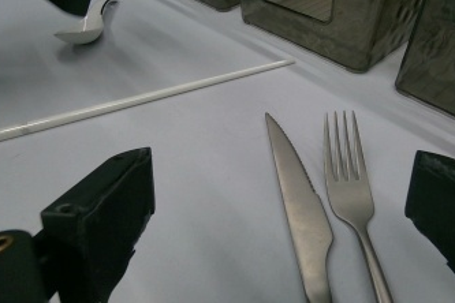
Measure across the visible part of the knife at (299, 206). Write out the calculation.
Physical size ≈ 1.9 cm
Edge pixels: (285, 210), (320, 202)
Apparent size = sqrt((320 - 285)^2 + (210 - 202)^2) = 36 px
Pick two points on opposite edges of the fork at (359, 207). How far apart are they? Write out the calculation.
Physical size ≈ 2.1 cm
Edge pixels: (336, 212), (373, 205)
Apparent size = sqrt((373 - 336)^2 + (212 - 205)^2) = 38 px
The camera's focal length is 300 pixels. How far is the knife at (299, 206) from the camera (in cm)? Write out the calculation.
Depth = focal length * physical size / apparent size = 300 * 1.9 / 36 = 15.8 cm
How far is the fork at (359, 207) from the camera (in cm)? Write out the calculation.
Depth = focal length * physical size / apparent size = 300 * 2.1 / 38 = 16.6 cm
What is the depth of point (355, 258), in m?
0.140
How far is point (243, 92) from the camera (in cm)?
23.2
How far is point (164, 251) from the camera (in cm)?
15.1
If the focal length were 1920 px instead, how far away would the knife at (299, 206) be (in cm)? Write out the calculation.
Depth = focal length * physical size / apparent size = 1920 * 1.9 / 36 = 101.3 cm
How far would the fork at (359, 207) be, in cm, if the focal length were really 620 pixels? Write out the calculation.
Depth = focal length * physical size / apparent size = 620 * 2.1 / 38 = 34.3 cm
